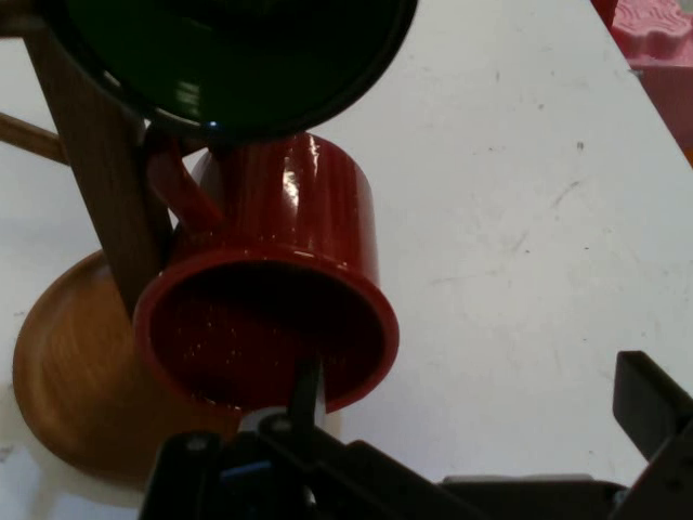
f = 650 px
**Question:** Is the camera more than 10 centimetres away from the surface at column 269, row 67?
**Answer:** Yes

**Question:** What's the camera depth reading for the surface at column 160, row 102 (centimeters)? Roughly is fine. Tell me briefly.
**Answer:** Roughly 17 centimetres.

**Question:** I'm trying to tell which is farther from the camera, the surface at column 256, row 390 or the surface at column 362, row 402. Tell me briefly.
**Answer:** That would be the surface at column 362, row 402.

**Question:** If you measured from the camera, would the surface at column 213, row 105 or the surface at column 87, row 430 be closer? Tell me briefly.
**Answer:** The surface at column 213, row 105, it seems.

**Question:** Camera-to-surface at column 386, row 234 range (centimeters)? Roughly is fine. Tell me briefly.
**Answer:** Depth: 41 centimetres.

